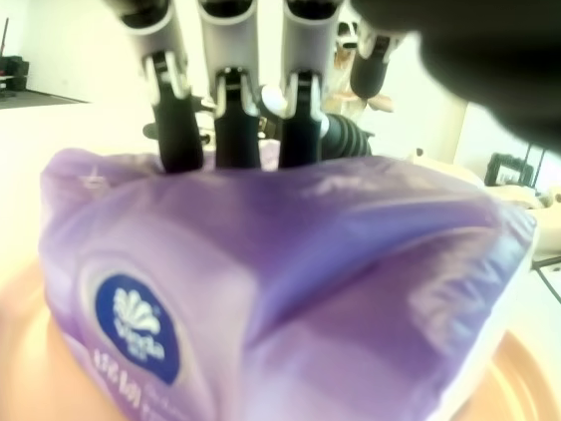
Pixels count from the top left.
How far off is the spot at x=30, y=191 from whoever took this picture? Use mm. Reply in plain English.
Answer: The spot at x=30, y=191 is at a depth of 243 millimeters.
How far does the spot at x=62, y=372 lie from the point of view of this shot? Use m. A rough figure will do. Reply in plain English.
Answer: In camera coordinates, the spot at x=62, y=372 has a depth of 0.12 meters.
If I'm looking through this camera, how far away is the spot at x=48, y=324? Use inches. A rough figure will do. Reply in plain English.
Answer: The depth of the spot at x=48, y=324 is 5 inches.
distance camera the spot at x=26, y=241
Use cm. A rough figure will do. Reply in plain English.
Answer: The z-distance from the camera to the spot at x=26, y=241 is 18 centimeters.
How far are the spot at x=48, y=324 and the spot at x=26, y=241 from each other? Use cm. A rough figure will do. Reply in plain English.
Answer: The distance from the spot at x=48, y=324 to the spot at x=26, y=241 is 7 centimeters.
